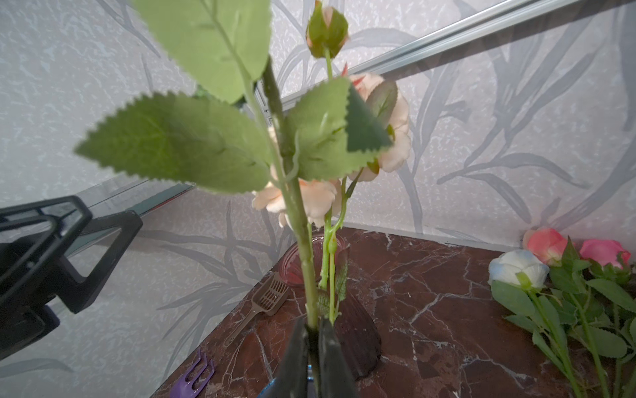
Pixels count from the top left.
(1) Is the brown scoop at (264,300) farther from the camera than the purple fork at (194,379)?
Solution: yep
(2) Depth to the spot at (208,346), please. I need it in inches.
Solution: 21.0 inches
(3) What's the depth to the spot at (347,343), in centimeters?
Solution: 33.5 centimeters
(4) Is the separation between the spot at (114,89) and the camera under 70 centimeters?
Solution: yep
